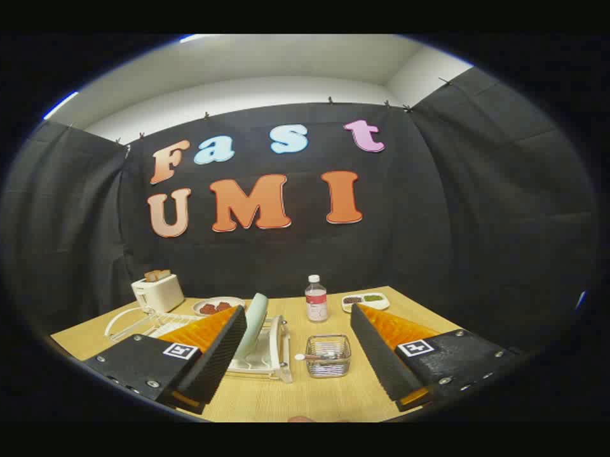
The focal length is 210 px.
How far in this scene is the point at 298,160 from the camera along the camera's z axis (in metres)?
0.841

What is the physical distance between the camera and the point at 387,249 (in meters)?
0.840

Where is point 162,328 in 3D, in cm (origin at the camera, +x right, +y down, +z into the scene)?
(-43.1, 35.0, 45.4)

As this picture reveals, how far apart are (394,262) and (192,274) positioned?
2.934ft

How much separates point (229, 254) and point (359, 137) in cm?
83.5

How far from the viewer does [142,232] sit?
803 millimetres

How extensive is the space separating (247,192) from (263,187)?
0.229ft

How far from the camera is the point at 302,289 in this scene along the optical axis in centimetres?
81.8

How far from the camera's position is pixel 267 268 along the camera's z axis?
2.679 ft

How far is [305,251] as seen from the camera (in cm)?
82.5

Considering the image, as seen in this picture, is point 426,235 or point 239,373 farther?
point 426,235

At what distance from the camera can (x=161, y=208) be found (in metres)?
0.813

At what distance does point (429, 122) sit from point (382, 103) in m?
0.336

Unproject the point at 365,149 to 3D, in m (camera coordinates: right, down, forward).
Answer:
(0.281, -0.413, 0.858)

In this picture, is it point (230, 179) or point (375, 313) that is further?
point (230, 179)

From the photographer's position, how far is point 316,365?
295 millimetres

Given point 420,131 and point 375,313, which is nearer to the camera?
point 375,313

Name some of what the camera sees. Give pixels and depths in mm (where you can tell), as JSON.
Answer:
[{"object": "rack", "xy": [267, 355]}, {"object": "basket", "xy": [328, 355]}, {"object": "bottle", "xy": [316, 298], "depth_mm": 534}, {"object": "upright plate", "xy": [253, 324]}]
